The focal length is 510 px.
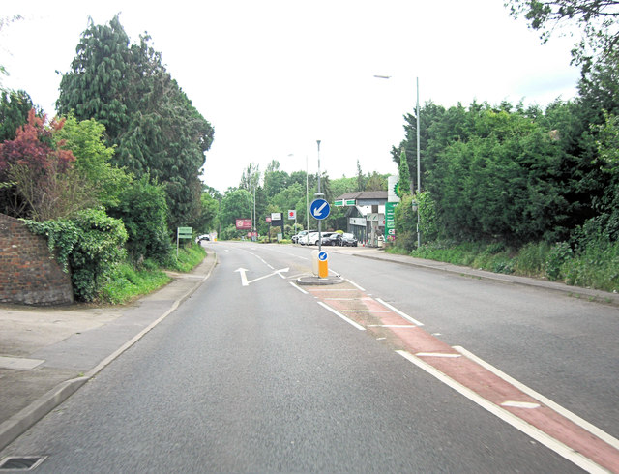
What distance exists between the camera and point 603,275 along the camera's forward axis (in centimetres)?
1418

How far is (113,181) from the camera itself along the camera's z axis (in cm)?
1669

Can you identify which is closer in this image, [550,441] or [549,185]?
[550,441]

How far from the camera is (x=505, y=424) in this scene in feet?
14.5

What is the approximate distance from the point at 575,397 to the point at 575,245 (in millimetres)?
13055

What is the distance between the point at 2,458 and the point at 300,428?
2.36 m

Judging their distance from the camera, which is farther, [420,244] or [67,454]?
[420,244]

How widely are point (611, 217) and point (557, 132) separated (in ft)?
14.6

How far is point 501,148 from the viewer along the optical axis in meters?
19.9

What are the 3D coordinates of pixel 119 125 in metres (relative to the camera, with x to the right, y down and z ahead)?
(-8.45, -4.96, 22.45)

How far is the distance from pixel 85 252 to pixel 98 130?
7.58 metres

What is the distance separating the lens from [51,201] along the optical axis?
1252 centimetres

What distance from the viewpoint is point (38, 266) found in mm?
10961

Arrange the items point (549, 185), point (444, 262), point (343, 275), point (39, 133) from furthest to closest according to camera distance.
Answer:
point (444, 262)
point (343, 275)
point (549, 185)
point (39, 133)

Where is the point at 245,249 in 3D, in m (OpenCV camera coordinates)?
(-7.22, 1.36, 56.72)

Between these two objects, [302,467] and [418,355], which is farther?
[418,355]

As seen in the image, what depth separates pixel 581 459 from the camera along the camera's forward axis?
3.68 metres

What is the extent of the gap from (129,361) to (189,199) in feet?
68.7

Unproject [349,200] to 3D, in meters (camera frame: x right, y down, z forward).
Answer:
(5.50, -4.97, 69.19)

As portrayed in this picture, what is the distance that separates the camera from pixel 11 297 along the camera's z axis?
35.3 feet

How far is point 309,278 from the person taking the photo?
19422 millimetres

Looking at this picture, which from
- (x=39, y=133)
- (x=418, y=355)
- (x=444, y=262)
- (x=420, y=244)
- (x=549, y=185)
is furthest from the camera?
(x=420, y=244)

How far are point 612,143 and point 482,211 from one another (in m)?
8.78
